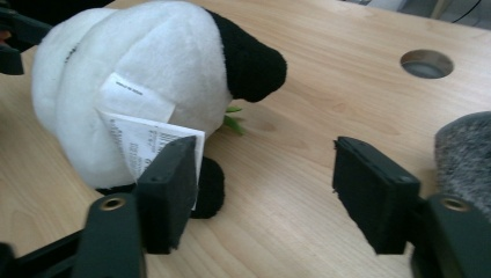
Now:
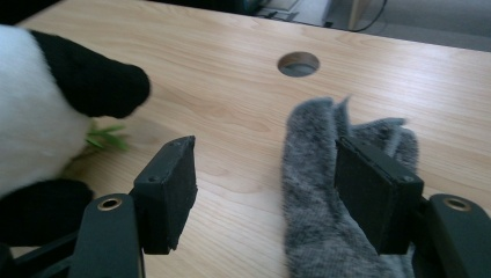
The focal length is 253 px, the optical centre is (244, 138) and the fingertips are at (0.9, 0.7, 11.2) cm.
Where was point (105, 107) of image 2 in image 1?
[251, 90]
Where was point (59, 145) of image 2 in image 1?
[213, 124]
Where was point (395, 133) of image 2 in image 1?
out of view
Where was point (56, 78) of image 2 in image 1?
[225, 58]
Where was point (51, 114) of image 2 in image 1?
[218, 93]
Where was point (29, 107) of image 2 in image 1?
[209, 85]
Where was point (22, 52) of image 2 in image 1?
[210, 32]
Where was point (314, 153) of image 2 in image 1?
[485, 170]
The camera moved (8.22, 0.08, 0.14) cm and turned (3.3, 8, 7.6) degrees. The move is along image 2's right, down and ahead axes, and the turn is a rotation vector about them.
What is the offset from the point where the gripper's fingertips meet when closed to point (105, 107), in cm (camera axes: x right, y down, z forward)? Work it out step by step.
In image 1: (251, 90)
Lens distortion: small
With the camera's turn undone = (251, 90) rotated by (-3.3, -8, -7.6) degrees = (210, 106)
Disparity in x = 210 − 105 = 105 px
Pixels from centre = 210 − 244 = -34 px
Depth = (focal length × move right − pixels from centre × move ahead) ÷ disparity = (253 × 8.22 − (-34) × 0.14) ÷ 105 = (2079.66 − (-4.76)) ÷ 105 = 2084.42 ÷ 105 = 19.9 cm
Right of the camera = (x − centre x) × depth ÷ focal length = (105 − 244) × 19.9 ÷ 253 = -10.9 cm
Down from the camera = (y − centre y) × depth ÷ focal length = (107 − 138) × 19.9 ÷ 253 = -2.4 cm
From the fingertips = (right, down, depth) − fingertips = (-10.9, -2.4, 19.9) − (0.9, 0.7, 11.2) = (-11.8, -3.1, 8.7) cm
If I closed now, would that point be between the fingertips? no
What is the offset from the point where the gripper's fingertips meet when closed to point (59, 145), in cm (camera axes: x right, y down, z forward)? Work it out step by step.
In image 1: (213, 124)
Lens distortion: small
With the camera's turn undone = (213, 124) rotated by (-3.3, -8, -7.6) degrees = (176, 145)
Disparity in x = 176 − 59 = 117 px
Pixels from centre = 176 − 244 = -68 px
Depth = (focal length × move right − pixels from centre × move ahead) ÷ disparity = (253 × 8.22 − (-68) × 0.14) ÷ 117 = (2079.66 − (-9.52)) ÷ 117 = 2089.18 ÷ 117 = 17.9 cm
Right of the camera ≈ -13.3 cm
Down from the camera ≈ 0.5 cm
From the fingertips = (right, down, depth) − fingertips = (-13.3, 0.5, 17.9) − (0.9, 0.7, 11.2) = (-14.2, -0.2, 6.7) cm
If I closed now, would that point be between the fingertips? no
